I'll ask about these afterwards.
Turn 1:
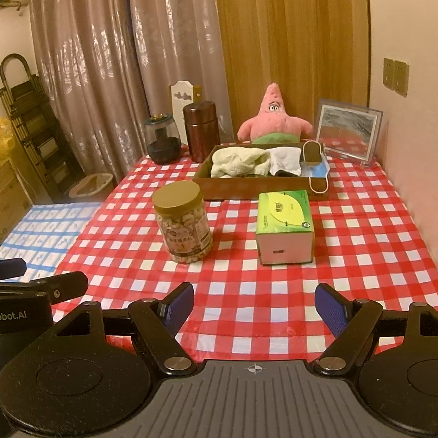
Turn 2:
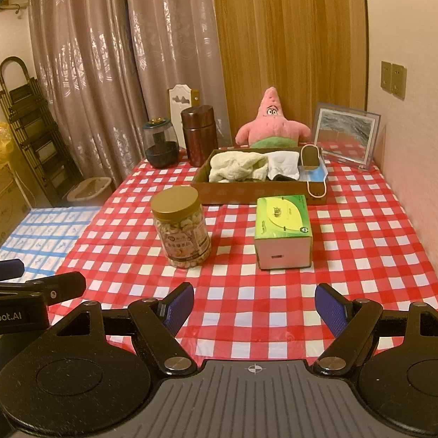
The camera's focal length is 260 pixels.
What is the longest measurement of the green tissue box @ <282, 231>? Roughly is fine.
Approximately 143 mm.
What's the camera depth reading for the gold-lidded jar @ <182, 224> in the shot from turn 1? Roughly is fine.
Approximately 457 mm.
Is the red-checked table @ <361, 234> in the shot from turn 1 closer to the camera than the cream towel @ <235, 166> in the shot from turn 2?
Yes.
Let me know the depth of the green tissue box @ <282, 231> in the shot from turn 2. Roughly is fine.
Approximately 436 mm.
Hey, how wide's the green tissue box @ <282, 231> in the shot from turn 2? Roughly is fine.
Approximately 95 mm.
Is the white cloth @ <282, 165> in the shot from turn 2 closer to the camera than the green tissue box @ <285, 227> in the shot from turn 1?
No.
